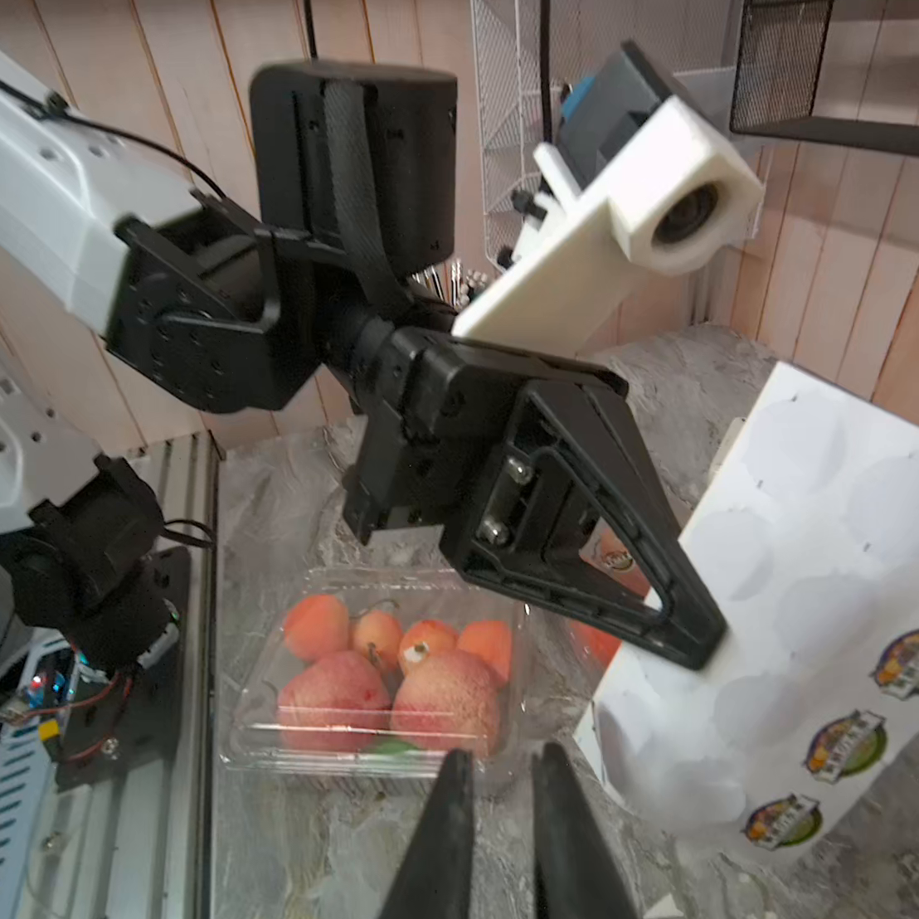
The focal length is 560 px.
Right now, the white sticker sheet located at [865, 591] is 3 in from the gripper tips.
